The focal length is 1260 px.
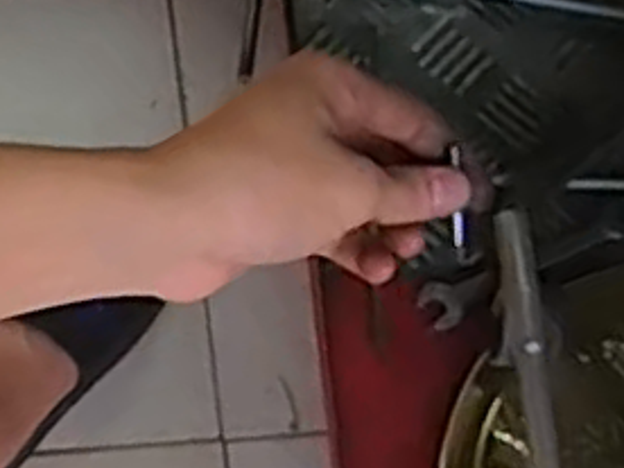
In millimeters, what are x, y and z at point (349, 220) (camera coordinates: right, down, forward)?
(11, -4, 409)

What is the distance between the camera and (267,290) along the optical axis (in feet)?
3.080

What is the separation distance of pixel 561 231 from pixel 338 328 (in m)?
0.123

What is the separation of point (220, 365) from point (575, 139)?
1.188 feet

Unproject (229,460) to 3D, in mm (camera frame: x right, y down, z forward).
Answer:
(-60, 161, 907)

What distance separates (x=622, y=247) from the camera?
65.9cm

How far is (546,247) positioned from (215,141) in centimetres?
30.0

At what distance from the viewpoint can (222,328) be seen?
36.71 inches

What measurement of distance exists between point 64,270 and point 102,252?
13mm

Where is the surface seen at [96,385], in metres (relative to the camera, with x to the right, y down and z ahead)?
(-0.156, 0.110, 0.907)

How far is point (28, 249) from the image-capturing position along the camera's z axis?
0.367 meters

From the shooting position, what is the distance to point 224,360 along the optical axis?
0.929m

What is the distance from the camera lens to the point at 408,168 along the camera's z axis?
446 millimetres

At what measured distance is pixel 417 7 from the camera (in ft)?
2.294

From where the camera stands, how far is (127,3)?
105.8cm

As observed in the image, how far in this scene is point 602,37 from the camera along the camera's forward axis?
28.44 inches

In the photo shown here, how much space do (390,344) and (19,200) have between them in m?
0.297
